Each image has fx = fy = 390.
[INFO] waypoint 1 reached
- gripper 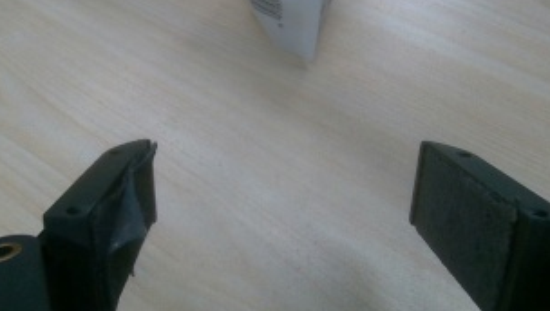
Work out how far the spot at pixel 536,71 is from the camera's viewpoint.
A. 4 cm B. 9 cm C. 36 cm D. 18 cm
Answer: D.
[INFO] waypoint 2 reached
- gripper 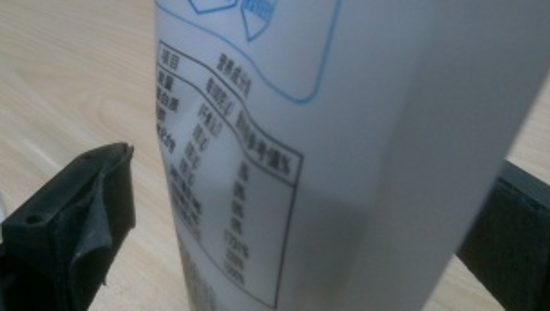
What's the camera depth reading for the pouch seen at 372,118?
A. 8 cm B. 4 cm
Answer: B.
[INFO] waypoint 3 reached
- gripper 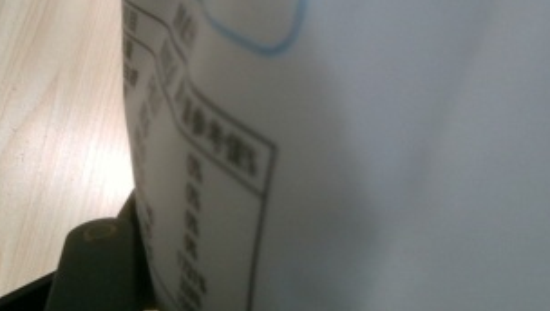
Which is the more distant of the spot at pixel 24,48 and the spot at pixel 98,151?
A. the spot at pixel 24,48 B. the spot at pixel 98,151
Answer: B.
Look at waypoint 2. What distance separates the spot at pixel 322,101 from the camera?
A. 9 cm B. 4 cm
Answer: B.
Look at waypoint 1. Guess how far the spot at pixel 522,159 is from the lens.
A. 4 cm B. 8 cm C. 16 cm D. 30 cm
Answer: C.
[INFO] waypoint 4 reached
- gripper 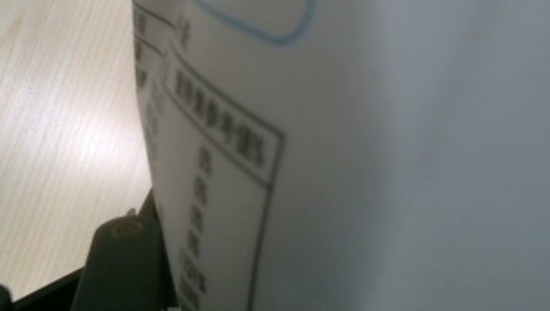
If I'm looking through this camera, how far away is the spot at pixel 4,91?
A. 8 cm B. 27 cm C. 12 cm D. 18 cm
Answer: D.
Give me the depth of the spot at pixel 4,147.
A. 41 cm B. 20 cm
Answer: B.
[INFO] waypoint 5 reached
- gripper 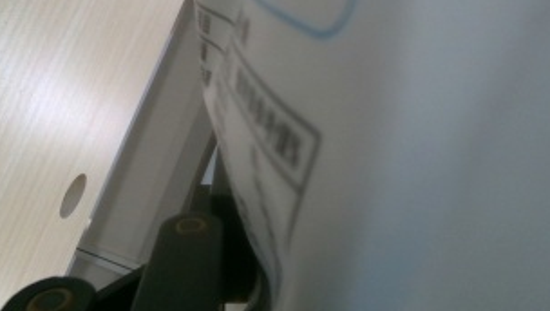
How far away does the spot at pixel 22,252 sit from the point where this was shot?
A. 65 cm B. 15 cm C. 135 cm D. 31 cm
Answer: D.
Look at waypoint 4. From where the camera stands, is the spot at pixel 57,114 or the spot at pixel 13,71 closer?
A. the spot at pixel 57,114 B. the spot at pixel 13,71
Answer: B.
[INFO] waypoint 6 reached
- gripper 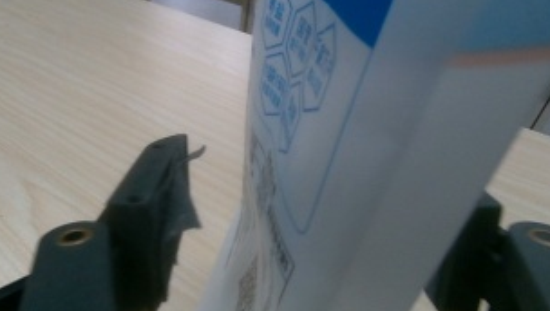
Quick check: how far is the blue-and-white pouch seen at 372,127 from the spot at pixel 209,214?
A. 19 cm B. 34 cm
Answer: A.
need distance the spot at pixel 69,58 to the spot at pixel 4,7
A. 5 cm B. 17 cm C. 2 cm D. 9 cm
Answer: B.
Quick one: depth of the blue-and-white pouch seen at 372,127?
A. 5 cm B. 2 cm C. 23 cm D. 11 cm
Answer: A.
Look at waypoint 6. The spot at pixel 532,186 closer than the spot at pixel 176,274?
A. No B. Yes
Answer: A.
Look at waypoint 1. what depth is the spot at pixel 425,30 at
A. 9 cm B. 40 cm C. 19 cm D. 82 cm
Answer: C.
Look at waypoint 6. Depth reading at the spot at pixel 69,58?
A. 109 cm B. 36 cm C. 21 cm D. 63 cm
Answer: B.
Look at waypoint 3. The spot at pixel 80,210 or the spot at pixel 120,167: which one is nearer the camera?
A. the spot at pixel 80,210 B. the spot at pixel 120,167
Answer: A.
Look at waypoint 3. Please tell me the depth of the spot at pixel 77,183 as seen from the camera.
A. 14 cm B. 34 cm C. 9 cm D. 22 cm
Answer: D.
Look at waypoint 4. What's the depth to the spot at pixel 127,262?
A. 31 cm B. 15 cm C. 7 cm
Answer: C.
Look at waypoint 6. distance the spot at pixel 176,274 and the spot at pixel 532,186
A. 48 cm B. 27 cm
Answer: B.
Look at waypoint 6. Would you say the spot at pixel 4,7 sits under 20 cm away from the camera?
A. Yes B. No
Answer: B.
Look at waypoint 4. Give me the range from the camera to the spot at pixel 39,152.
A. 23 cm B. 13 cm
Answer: A.
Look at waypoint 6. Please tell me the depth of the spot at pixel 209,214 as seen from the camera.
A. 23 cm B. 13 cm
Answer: A.
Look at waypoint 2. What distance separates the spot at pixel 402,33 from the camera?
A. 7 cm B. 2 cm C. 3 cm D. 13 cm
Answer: C.
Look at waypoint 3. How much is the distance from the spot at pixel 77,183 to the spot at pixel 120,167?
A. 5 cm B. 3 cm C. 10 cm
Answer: A.
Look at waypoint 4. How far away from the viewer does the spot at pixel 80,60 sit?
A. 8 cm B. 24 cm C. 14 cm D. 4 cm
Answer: B.
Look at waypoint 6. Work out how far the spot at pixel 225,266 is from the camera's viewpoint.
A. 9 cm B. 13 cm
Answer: B.
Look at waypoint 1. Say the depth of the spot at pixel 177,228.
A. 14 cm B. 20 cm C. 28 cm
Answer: A.
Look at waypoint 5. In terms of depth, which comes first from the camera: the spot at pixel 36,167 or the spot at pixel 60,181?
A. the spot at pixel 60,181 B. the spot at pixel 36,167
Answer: B.
